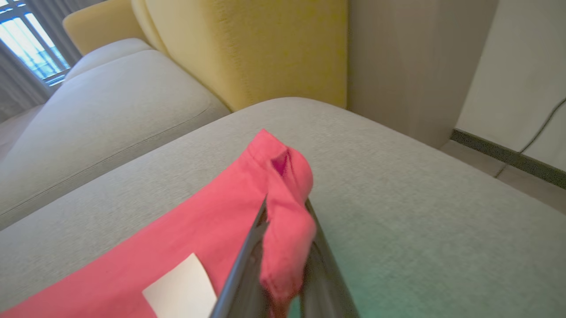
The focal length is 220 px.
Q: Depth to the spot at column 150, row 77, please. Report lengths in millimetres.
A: 644
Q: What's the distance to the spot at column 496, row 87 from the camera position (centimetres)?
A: 50.9
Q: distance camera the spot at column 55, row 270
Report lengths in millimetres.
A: 175
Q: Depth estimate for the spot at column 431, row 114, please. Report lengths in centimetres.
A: 51.4
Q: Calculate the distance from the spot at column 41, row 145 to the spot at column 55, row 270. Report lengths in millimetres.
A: 454
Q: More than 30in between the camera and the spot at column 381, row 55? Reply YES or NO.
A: NO
